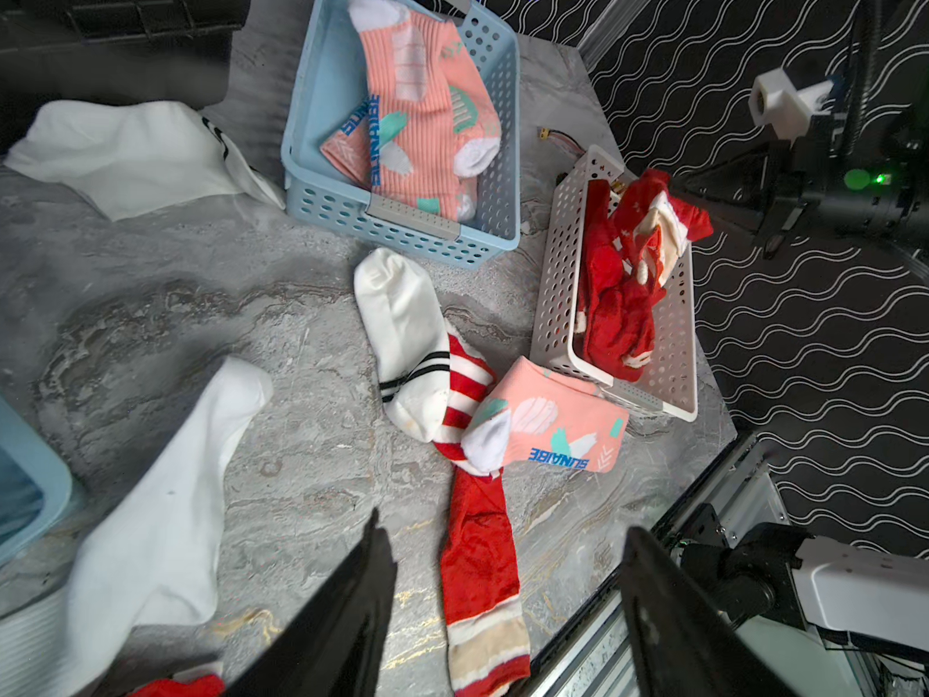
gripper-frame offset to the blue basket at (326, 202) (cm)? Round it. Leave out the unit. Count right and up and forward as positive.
(-15, 3, 27)
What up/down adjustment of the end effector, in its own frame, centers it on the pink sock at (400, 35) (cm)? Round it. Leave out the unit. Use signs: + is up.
15
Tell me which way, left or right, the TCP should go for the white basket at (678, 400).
right
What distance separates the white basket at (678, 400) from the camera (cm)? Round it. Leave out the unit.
49
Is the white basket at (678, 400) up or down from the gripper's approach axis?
down
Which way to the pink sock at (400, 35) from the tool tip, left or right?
left
